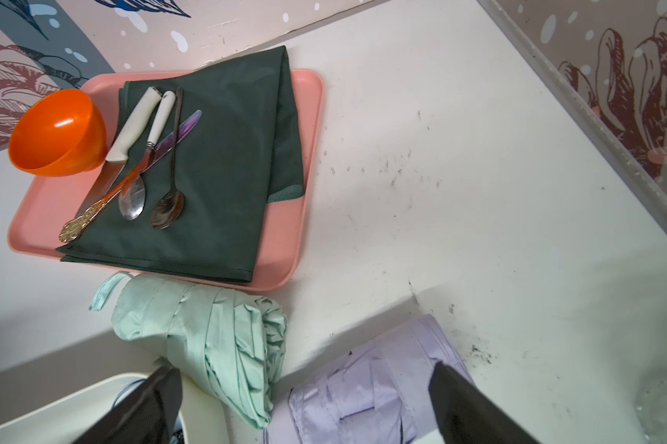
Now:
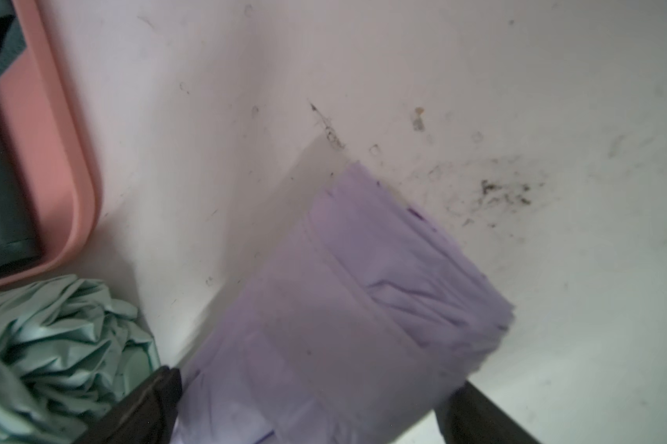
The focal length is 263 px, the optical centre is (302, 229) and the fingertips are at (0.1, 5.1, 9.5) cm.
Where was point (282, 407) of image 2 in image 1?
[381, 394]
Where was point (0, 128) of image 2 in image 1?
[263, 220]
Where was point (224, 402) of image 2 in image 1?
[353, 384]
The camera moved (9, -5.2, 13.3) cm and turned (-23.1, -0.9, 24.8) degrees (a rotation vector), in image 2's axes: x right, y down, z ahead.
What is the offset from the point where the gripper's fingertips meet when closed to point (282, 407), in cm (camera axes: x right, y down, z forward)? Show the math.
Match in image 1: (381, 394)
Lens distortion: small
Without the rotation = (381, 394) rotated by (23.1, 0.9, -24.8) degrees = (410, 233)
Parallax in y = 233 - 407 = -174 px
Pixels from centre = 233 - 229 = 4 px
Depth = (focal length · move down - pixels from centre · move ahead) / parallax = (263 · (-5.2) - 4 · 13.3) / (-174) = (-1367.6 - 53.2) / (-174) = -1420.8 / (-174) = 8.2 cm
Right of the camera ≈ -0.6 cm
Down from the camera ≈ 5.2 cm
Offset = (right, down, depth) - fingertips = (-0.6, 5.2, 8.2) - (0.1, 5.1, 9.5) = (-0.7, 0.1, -1.3) cm
Between the fingers? yes
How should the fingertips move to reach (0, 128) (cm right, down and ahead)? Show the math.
Match in image 1: (263, 220)
Lens distortion: small
Without the rotation = (263, 220) rotated by (23.1, 0.9, -24.8) degrees = (240, 129)
Parallax in x = 240 - 0 = 240 px
Pixels from centre = 240 - 302 = -62 px
Depth = (focal length · move right - pixels from centre · move ahead) / parallax = (263 · 9 - (-62) · 13.3) / 240 = (2367 - (-824.6)) / 240 = 3191.6 / 240 = 13.3 cm
Right of the camera ≈ -15.3 cm
Down from the camera ≈ -4.8 cm
Offset = (right, down, depth) - fingertips = (-15.3, -4.8, 13.3) - (0.1, 5.1, 9.5) = (-15.4, -9.9, 3.8) cm
Between the fingers? no
